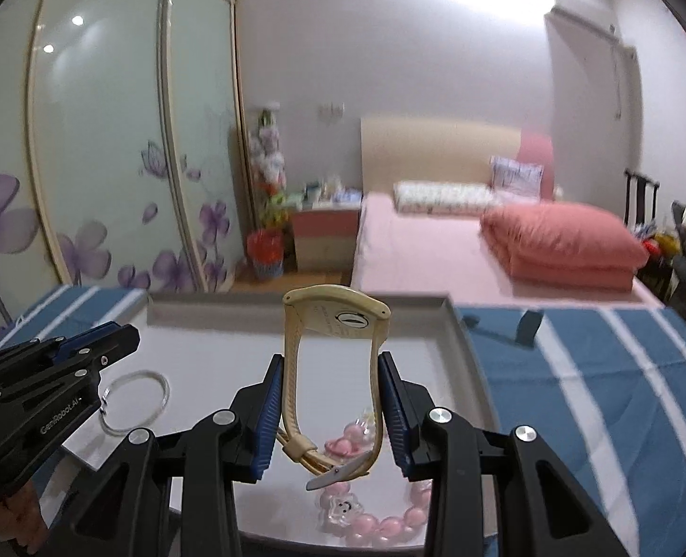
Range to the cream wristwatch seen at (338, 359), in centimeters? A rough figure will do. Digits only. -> 23
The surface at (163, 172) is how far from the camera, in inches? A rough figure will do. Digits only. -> 46
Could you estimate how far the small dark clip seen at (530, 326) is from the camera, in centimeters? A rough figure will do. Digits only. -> 25
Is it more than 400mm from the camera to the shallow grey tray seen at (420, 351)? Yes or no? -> no
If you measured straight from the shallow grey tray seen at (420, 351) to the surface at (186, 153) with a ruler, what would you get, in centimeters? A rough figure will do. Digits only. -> 158
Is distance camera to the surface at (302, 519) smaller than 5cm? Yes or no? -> no
